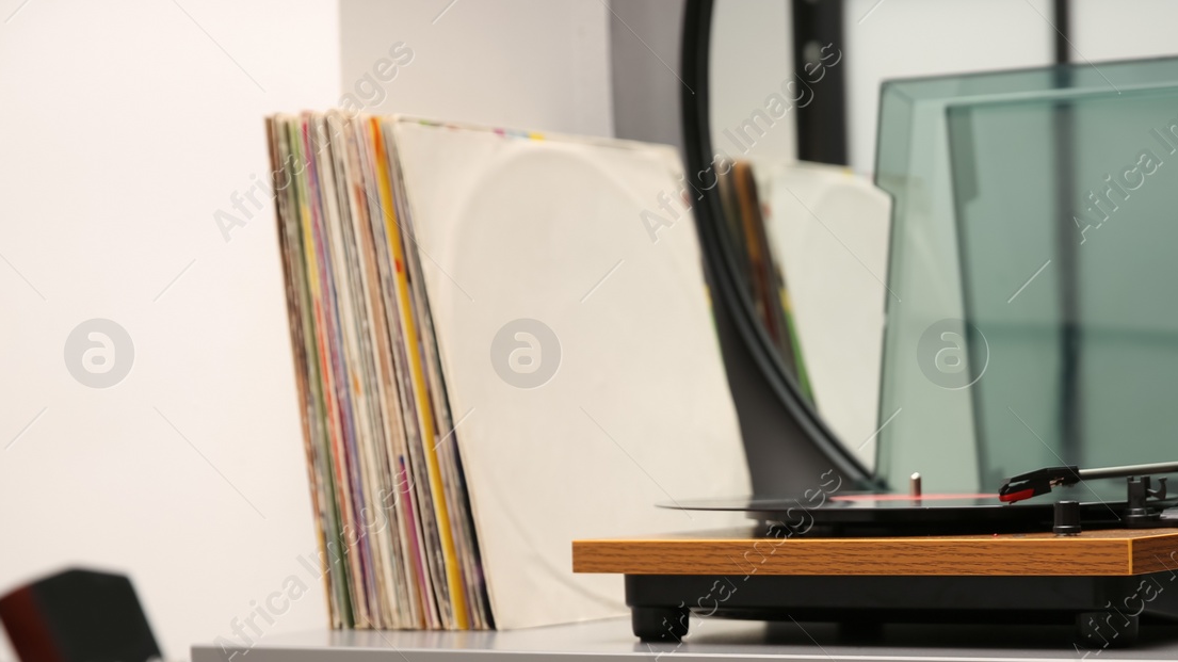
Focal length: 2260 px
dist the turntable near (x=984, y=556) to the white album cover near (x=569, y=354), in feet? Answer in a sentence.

A string stretched from the turntable near (x=984, y=556) to the white album cover near (x=569, y=354) would measure 1.4 feet.

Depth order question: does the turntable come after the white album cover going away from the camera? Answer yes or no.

No

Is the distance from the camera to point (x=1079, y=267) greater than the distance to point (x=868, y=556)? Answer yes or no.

Yes

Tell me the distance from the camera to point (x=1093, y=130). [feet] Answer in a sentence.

From the look of it, point (x=1093, y=130) is 5.2 feet from the camera.

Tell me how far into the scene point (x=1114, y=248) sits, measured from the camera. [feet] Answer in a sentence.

Point (x=1114, y=248) sits 5.2 feet from the camera.

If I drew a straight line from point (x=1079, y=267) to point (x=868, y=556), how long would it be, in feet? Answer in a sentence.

Taking depth into account, point (x=1079, y=267) and point (x=868, y=556) are 1.5 feet apart.

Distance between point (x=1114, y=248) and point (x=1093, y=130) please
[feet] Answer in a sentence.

Point (x=1114, y=248) and point (x=1093, y=130) sit about 0.3 feet from each other.

